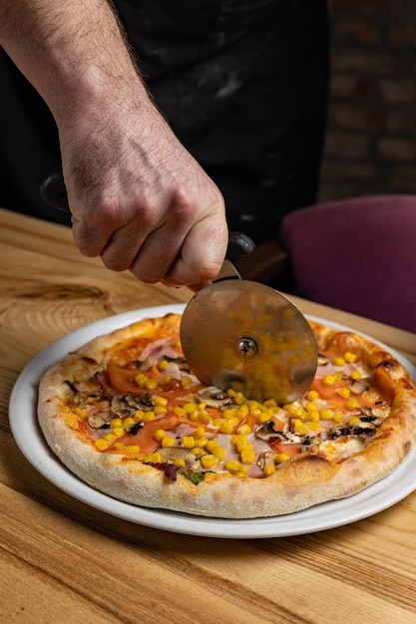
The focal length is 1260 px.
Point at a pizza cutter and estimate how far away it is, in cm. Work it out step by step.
Location: (238, 329)
Edges: (51, 175), (308, 385)
Size in the image = sqrt((308 - 51)**2 + (385 - 175)**2) = 332 px
Physical size ~ 22.4 cm
Depth = focal length * physical size / size in the image = 1260 * 22.4 / 332 = 85.0 cm
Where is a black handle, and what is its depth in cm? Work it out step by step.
Location: (60, 202)
Edges: (40, 186), (253, 250)
Size in the image = sqrt((253 - 40)**2 + (250 - 186)**2) = 222 px
Physical size ~ 14.8 cm
Depth = focal length * physical size / size in the image = 1260 * 14.8 / 222 = 84.0 cm
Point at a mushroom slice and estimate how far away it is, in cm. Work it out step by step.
Location: (213, 397)
Edges: (197, 393), (231, 401)
Size in the image = sqrt((231 - 197)**2 + (401 - 393)**2) = 35 px
Physical size ~ 2.4 cm
Depth = focal length * physical size / size in the image = 1260 * 2.4 / 35 = 86.4 cm
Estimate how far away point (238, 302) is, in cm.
84.5
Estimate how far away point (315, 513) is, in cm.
75.5
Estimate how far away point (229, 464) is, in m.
0.784
